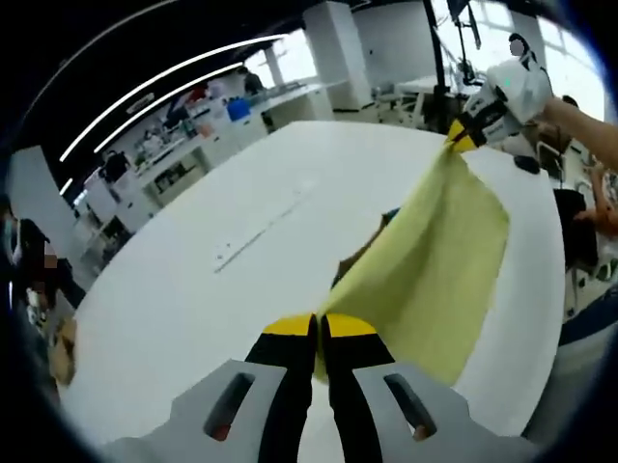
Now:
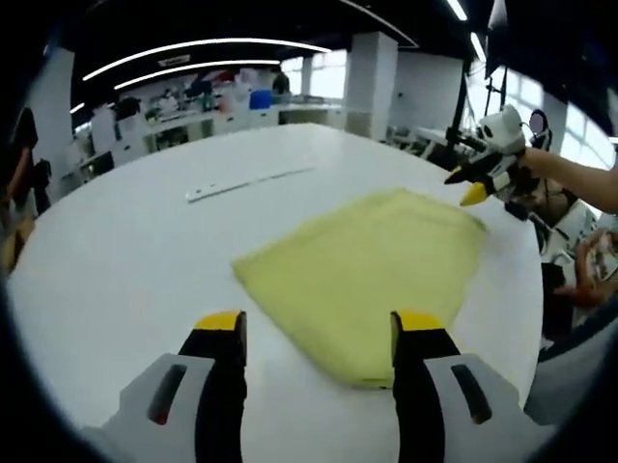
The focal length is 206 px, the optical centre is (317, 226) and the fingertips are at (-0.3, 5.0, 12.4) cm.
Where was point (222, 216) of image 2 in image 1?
[253, 281]
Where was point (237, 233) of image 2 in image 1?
[273, 298]
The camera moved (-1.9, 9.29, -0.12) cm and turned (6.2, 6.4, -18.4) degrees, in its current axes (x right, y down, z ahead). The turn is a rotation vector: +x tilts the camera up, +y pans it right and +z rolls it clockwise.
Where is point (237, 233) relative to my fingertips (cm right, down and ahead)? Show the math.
Match in image 1: (273, 298)
Lens distortion: small
Without the rotation = (273, 298) rotated by (-6.2, -6.4, 18.4) degrees = (220, 304)
Shift in y = 304 - 233 = 71 px
Pixels from centre = 304 - 226 = 78 px
Depth = (focal length * move down - pixels from centre * move ahead) / shift = (206 * 9.29 - 78 * (-0.12)) / 71 = (1913.74 - (-9.36)) / 71 = 1923.1 / 71 = 27.1 cm
Right of the camera: about -11.2 cm
Down from the camera: about 1.1 cm
From the fingertips = (right, down, depth) - fingertips = (-11.2, 1.1, 27.1) - (-0.3, 5.0, 12.4) = (-10.9, -3.9, 14.7) cm
If I closed now, would that point be between the fingertips? no
